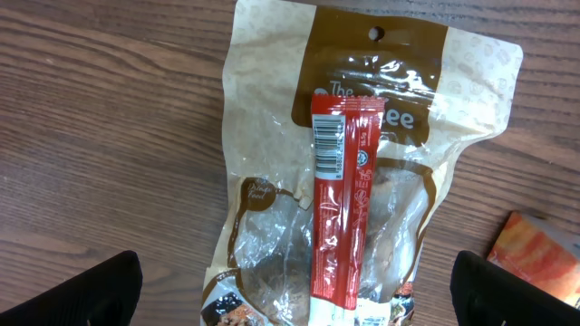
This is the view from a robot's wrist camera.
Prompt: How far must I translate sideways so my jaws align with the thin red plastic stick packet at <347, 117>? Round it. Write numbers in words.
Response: Right by three centimetres.

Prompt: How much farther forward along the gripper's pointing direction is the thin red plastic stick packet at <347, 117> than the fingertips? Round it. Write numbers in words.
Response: Six centimetres.

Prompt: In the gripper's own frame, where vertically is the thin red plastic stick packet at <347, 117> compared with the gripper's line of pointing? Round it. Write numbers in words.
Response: Up by three centimetres.

